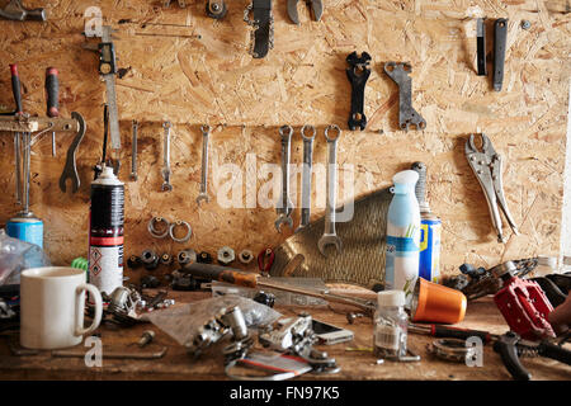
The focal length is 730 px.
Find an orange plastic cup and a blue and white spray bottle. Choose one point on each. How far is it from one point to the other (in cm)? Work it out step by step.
Orange plastic cup: pixel (437, 303), depth ≈ 107.3 cm
Blue and white spray bottle: pixel (402, 236), depth ≈ 114.7 cm
Difference across the image ≈ 10.2 cm
Depth difference = 114.7 − 107.3 = 7.4 cm
Straight-line distance = √(difference across the image² + depth difference²) = √(10.2² + 7.4²) = 12.6 cm
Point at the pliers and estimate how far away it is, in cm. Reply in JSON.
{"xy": [490, 180], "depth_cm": 130.3}
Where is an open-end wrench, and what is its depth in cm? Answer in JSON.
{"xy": [331, 193], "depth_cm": 128.4}
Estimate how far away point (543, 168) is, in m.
1.320
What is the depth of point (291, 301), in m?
1.167
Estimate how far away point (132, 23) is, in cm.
129.3
